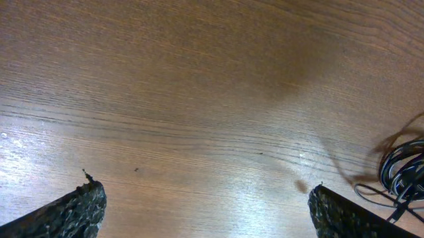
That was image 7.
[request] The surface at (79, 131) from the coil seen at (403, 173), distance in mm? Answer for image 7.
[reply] 429 millimeters
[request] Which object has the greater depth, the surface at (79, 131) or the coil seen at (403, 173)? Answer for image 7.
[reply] The coil seen at (403, 173)
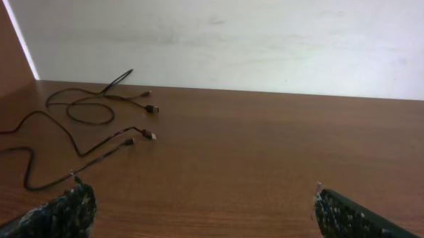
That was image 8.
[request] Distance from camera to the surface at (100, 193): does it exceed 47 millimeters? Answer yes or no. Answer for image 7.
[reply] Yes
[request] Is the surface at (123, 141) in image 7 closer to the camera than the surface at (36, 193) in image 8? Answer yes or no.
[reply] Yes
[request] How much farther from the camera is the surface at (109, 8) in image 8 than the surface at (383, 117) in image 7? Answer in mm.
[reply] 275 millimeters
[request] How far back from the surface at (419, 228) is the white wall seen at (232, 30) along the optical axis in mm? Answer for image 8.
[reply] 271 millimeters
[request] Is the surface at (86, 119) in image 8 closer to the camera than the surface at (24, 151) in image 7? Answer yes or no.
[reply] No
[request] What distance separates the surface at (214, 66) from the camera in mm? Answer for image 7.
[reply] 223 millimeters
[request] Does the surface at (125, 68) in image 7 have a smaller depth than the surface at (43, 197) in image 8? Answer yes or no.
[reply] Yes
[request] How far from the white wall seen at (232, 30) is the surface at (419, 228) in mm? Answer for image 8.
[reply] 479 millimeters
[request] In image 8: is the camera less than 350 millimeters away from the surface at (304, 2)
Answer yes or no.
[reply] No
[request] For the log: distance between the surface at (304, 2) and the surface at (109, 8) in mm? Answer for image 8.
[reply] 450 millimeters
